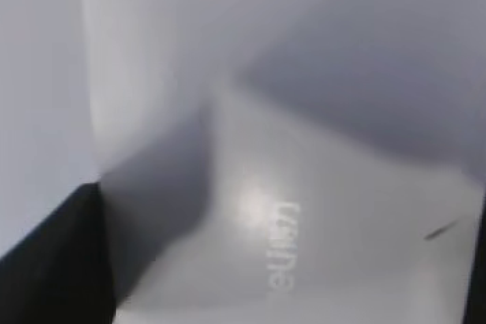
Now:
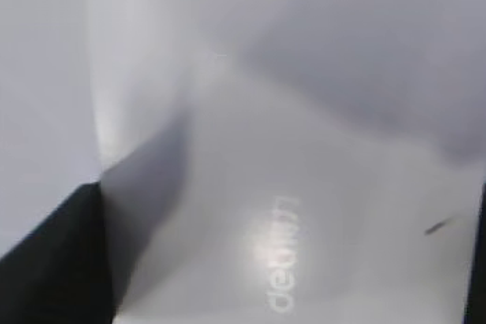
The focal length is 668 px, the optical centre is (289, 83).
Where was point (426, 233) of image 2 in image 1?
moved
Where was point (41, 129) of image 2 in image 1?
out of view
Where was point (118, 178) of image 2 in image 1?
moved
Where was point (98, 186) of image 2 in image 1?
on the gripper
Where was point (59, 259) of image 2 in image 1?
on the gripper
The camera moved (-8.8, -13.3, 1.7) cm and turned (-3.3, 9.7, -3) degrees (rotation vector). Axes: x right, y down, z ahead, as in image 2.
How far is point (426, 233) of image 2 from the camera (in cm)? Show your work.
Same point in image 1: it moved, so can't triangulate
Depth: about 10.4 cm
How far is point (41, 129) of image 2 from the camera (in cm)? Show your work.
Same point in image 1: out of view, so can't triangulate
Depth: about 13.4 cm
